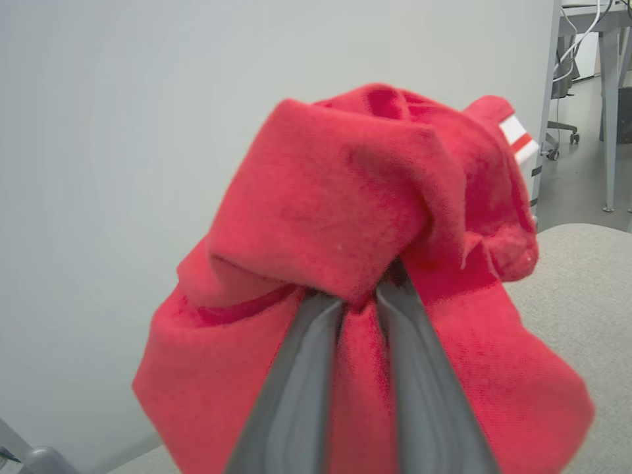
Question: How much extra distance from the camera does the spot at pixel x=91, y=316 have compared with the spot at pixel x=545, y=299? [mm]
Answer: 77 mm

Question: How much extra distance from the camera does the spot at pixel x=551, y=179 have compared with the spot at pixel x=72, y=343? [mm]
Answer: 1092 mm

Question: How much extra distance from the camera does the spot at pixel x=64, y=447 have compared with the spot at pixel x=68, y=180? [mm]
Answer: 159 mm

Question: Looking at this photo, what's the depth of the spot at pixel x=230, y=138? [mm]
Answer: 470 mm

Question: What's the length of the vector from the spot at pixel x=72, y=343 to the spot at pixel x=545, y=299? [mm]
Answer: 709 mm

